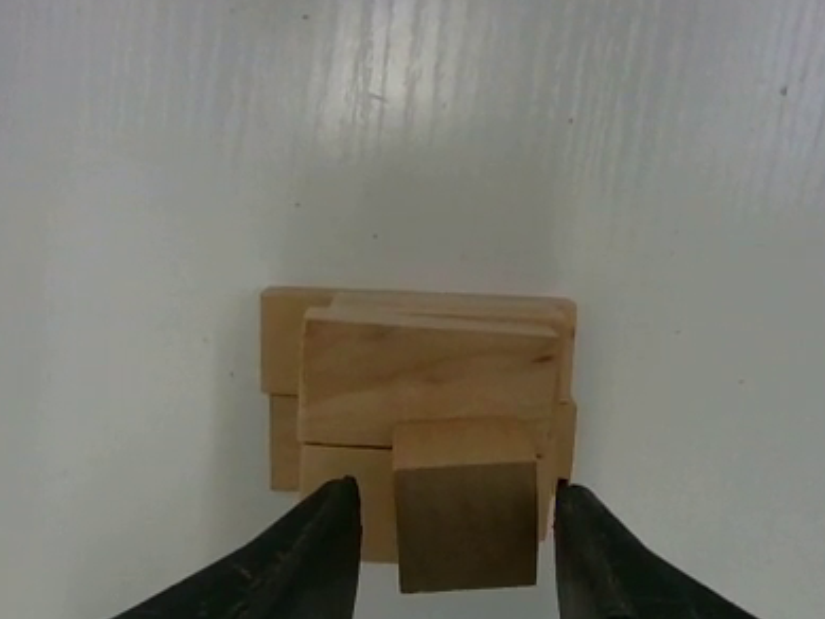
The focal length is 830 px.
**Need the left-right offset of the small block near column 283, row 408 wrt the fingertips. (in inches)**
1.7 left

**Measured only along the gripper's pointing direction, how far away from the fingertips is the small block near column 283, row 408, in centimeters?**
4.6

